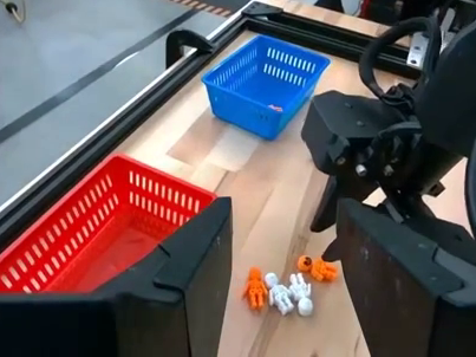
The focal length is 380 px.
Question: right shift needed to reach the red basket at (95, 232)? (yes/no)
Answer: No.

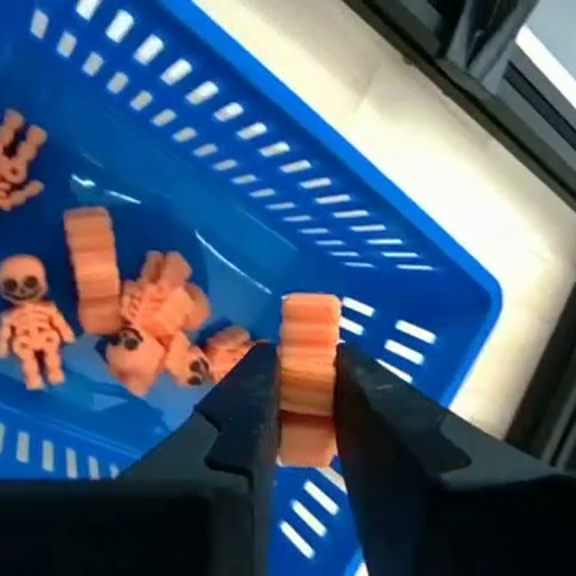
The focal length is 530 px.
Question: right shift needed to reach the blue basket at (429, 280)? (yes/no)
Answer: Yes.

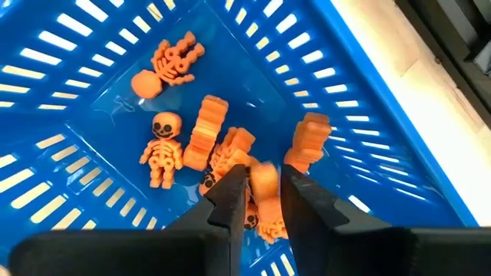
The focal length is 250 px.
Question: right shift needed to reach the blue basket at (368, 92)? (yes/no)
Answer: Yes.

